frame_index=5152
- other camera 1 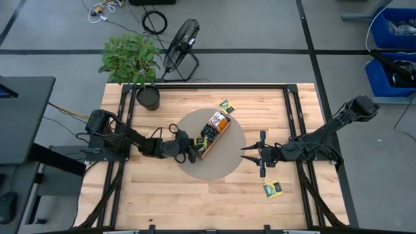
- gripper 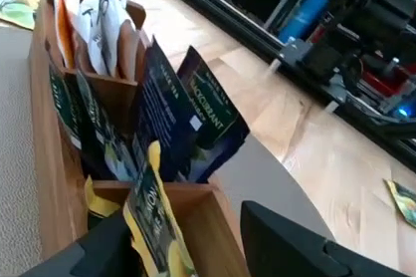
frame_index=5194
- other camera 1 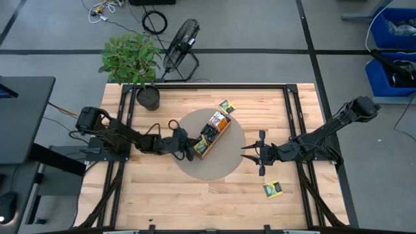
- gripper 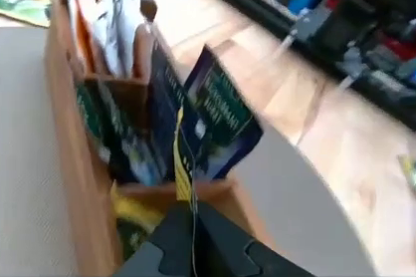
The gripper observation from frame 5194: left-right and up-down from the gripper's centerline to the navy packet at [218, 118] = right by 0.7in and up by 0.7in
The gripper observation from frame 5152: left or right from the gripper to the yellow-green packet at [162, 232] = left
